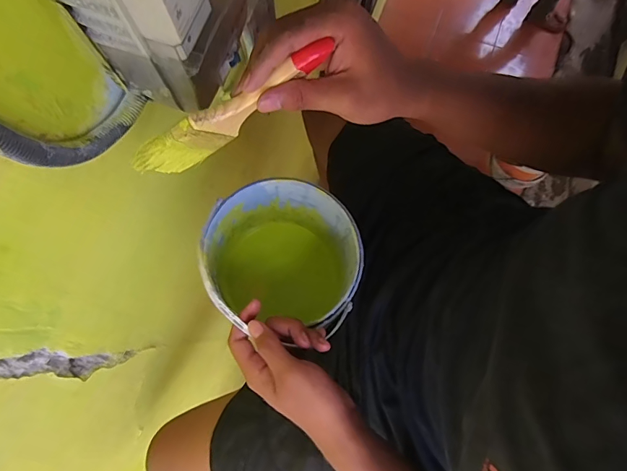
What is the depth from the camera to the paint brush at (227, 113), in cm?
31.4
